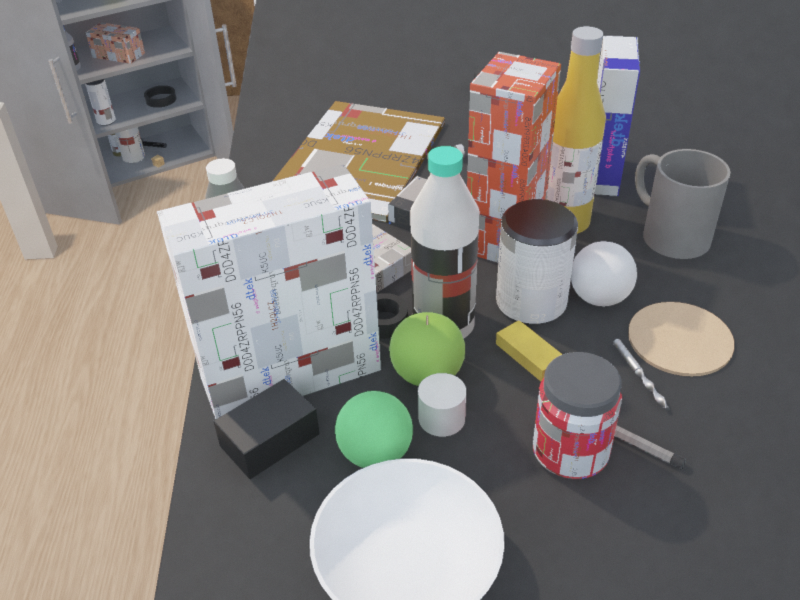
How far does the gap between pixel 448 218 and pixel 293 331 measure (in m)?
0.171

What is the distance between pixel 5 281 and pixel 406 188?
160.5cm

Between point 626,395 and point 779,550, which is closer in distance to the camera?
point 779,550

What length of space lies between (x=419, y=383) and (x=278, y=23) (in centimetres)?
86.9

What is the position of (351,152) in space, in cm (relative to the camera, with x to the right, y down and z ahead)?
(-6.3, -19.2, 111.6)

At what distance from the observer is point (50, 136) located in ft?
7.405

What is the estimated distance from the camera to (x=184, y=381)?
195.8 cm

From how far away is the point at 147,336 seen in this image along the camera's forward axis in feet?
6.796

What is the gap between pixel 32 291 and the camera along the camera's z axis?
2.207 metres

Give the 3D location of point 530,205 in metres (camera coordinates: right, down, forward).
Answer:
(0.129, -0.094, 0.849)

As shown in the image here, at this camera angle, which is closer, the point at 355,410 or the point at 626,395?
the point at 355,410

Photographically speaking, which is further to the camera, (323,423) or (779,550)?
(323,423)

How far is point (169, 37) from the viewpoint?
2.502 metres

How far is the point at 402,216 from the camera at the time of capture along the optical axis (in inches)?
39.17

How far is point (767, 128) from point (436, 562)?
795mm

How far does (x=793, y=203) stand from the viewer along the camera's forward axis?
40.35 inches

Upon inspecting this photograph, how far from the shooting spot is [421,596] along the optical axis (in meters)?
0.656
